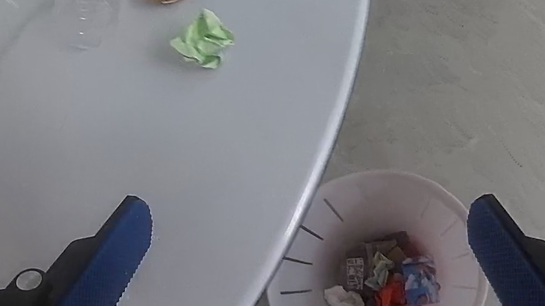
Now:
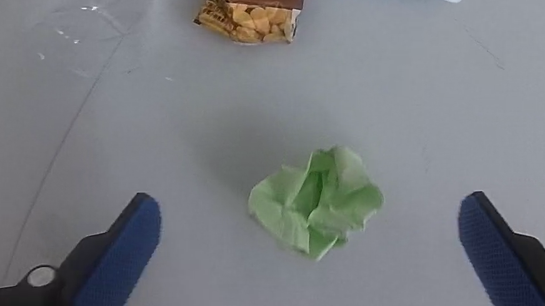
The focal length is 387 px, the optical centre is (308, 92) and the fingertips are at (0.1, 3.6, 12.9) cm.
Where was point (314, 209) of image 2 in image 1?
[200, 41]
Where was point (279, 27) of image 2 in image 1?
out of view
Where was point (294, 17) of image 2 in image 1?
out of view
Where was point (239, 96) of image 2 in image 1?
[169, 25]
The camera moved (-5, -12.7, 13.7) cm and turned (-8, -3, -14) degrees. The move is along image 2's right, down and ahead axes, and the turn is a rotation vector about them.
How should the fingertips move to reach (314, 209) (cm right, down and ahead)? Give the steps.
In image 1: (200, 41)
Lens distortion: small
Corrected for the turn = (200, 41) rotated by (8, 3, 14) degrees = (241, -37)
Parallax in y = -37 − 209 = -246 px
Pixels from centre = -37 − 92 = -129 px
Depth = (focal length × move down − pixels from centre × move ahead) ÷ parallax = (387 × (-12.7) − (-129) × 13.7) ÷ (-246) = (-4914.9 − (-1767.3)) ÷ (-246) = -3147.6 ÷ (-246) = 12.8 cm
Right of the camera = (x − centre x) × depth ÷ focal length = (314 − 308) × 12.8 ÷ 387 = 0.2 cm
Down from the camera = (y − centre y) × depth ÷ focal length = (209 − 92) × 12.8 ÷ 387 = 3.9 cm
From the fingertips = (right, down, depth) − fingertips = (0.2, 3.9, 12.8) − (0.1, 3.6, 12.9) = (0.1, 0.3, -0.1) cm
Is that point where the fingertips would close? yes
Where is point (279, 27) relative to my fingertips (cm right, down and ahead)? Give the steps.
In image 1: out of view, so can't triangulate
Depth by eye ≈ 17.0 cm
Right of the camera = (x − centre x) × depth ÷ focal length = (279 − 308) × 17.0 ÷ 387 = -1.3 cm
Down from the camera = (y − centre y) × depth ÷ focal length = (27 − 92) × 17.0 ÷ 387 = -2.9 cm
From the fingertips = (right, down, depth) − fingertips = (-1.3, -2.9, 17.0) − (0.1, 3.6, 12.9) = (-1.4, -6.5, 4.1) cm
Is that point where the fingertips would close? no
